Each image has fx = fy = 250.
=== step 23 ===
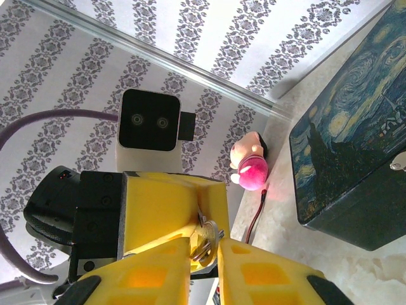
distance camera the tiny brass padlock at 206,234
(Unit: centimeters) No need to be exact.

Close to 10 centimetres.

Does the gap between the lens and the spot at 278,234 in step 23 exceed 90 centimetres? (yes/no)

no

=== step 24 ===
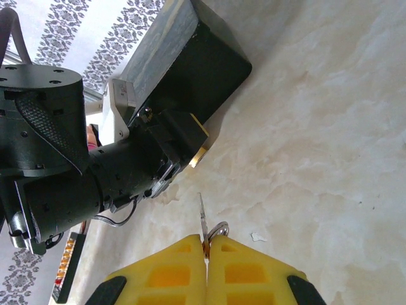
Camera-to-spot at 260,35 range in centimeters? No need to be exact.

It's roughly 31 centimetres from the lens.

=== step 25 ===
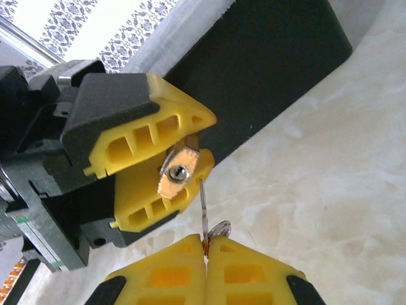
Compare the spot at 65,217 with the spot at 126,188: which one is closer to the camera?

The spot at 65,217, I think.

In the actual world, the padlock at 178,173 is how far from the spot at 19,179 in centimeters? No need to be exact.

About 6 centimetres, straight-line.

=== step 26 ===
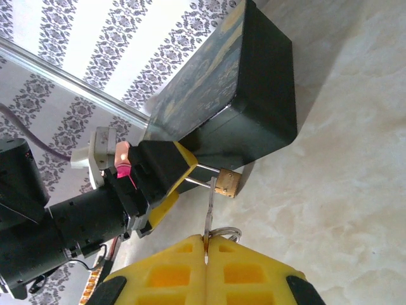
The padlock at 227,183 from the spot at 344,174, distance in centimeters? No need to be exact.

Somewhere around 13 centimetres.

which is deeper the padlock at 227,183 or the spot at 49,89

The spot at 49,89 lies farther out.

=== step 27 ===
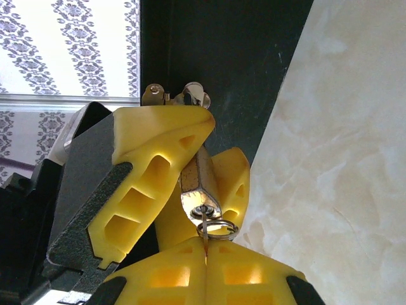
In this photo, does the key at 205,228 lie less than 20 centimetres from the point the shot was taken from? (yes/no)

yes

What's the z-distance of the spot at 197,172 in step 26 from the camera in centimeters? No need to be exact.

About 33 centimetres from the camera.

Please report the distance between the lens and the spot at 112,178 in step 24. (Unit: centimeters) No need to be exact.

It's about 21 centimetres away.

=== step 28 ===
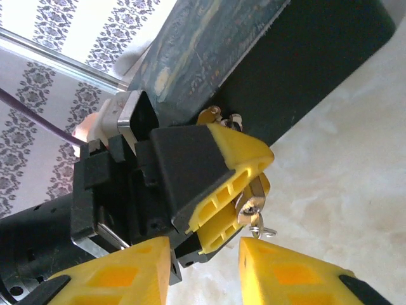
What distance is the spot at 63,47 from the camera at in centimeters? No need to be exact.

68 centimetres from the camera.

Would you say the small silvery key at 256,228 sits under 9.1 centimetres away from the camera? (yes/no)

no

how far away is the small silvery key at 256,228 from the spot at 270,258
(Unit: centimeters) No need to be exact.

Best guess: 8 centimetres.

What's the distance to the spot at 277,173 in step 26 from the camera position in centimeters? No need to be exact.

Close to 25 centimetres.

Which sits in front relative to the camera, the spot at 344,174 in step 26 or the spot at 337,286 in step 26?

The spot at 337,286 in step 26 is closest.

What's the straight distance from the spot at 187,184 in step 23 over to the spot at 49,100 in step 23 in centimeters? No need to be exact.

About 83 centimetres apart.

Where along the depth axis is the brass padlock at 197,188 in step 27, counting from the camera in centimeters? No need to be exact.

Somewhere near 8 centimetres.

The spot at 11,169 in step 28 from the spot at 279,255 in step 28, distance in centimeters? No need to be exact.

Close to 75 centimetres.

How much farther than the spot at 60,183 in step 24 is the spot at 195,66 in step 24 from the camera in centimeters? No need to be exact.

9 centimetres, approximately.

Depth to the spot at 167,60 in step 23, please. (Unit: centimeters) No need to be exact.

Roughly 84 centimetres from the viewpoint.

